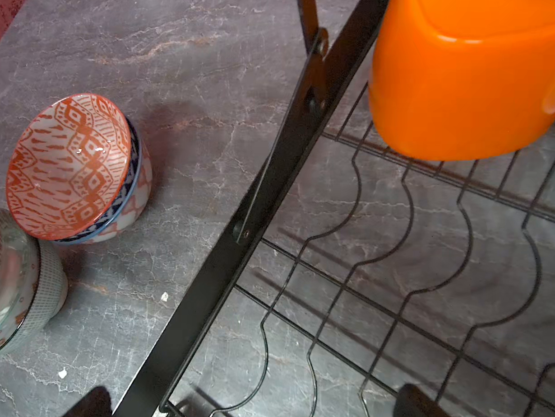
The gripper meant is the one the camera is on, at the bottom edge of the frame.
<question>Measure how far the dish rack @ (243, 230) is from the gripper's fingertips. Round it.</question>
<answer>11 cm.</answer>
